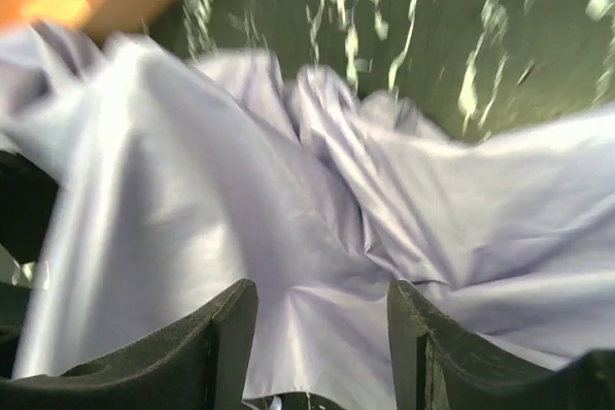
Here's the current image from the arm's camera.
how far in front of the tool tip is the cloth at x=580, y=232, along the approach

5.5 cm more.

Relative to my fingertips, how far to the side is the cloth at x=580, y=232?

About 12.3 cm to the right.

